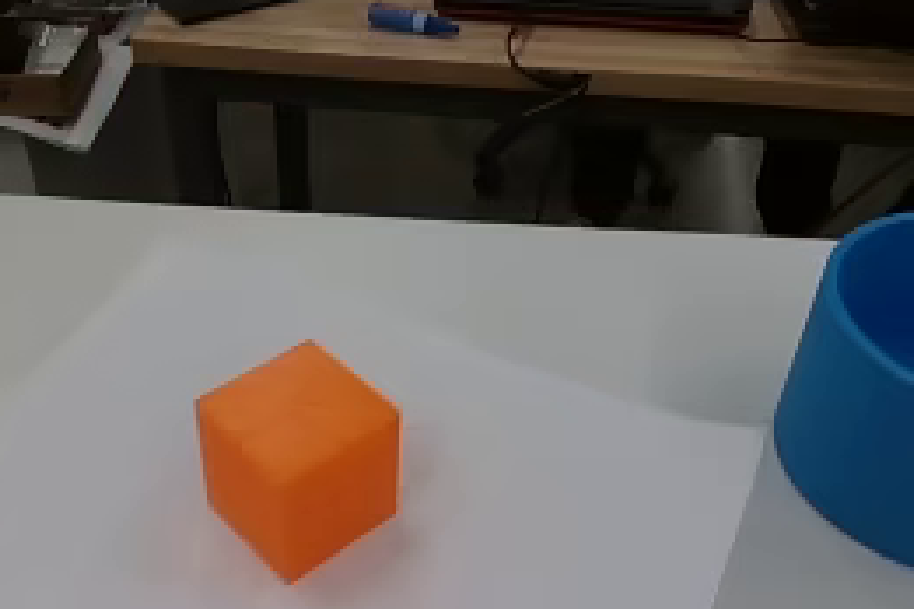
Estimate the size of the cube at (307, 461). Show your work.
Real span ≈ 7.1 cm
Endpoints: (248, 373), (359, 539)
Apparent span = √((359 − 248)² + (539 − 373)²) = 200 px
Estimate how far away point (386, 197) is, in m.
2.38
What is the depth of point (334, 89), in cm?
126.0
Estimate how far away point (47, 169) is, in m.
1.65
